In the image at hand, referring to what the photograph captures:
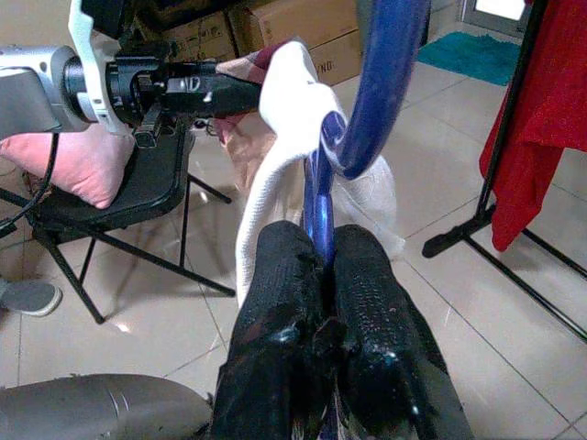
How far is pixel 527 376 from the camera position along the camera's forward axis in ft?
2.570

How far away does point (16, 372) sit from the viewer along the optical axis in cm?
102.3

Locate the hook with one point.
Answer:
[377, 82]

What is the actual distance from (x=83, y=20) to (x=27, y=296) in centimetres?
121.7

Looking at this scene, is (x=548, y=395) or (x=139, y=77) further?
(x=548, y=395)

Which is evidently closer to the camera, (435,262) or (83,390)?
(83,390)

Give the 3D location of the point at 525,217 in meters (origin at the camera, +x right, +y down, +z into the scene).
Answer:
(0.495, 0.001, 0.791)

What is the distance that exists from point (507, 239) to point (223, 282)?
2.480 ft

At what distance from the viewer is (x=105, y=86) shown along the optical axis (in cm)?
25.3

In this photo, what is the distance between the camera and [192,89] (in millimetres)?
252

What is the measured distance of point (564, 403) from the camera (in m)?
0.745

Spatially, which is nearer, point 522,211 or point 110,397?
point 110,397

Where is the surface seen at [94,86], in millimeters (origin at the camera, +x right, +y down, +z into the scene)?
(-136, -89, 251)

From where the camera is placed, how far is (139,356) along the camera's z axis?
39.13 inches

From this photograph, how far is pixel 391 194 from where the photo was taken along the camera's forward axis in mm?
135

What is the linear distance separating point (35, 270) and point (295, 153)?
1.485m

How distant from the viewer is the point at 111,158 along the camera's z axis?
85.9 centimetres

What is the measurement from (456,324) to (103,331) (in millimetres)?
953
